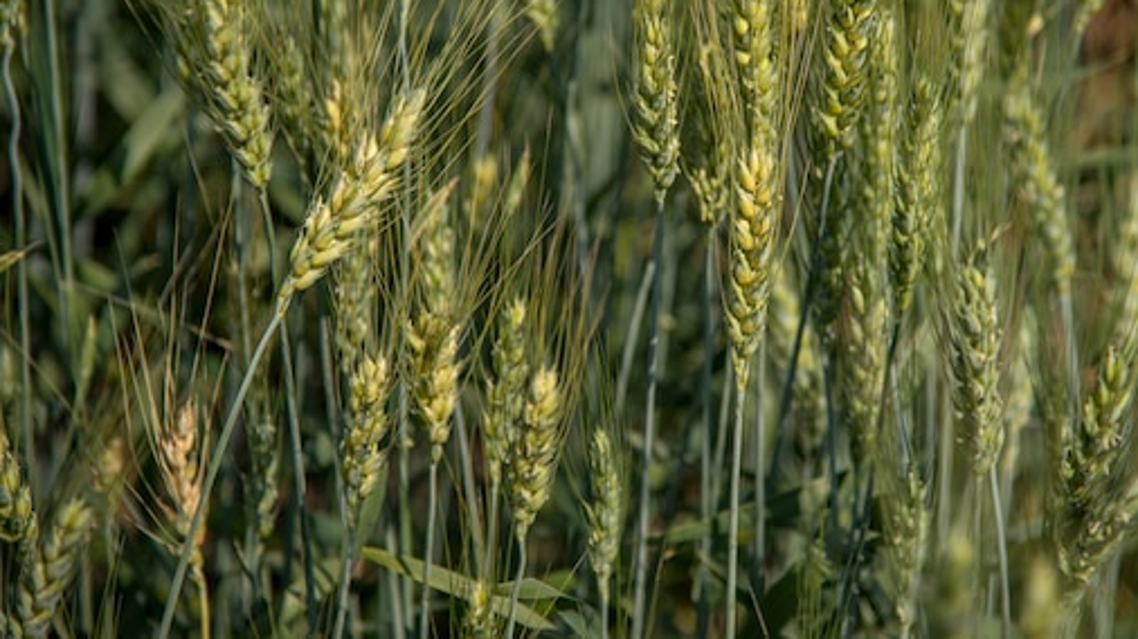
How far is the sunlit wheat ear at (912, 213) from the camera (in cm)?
155.7
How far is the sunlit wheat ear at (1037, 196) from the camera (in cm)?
172.9
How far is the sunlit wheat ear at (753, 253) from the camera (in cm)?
153.7
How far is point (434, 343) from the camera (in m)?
1.544
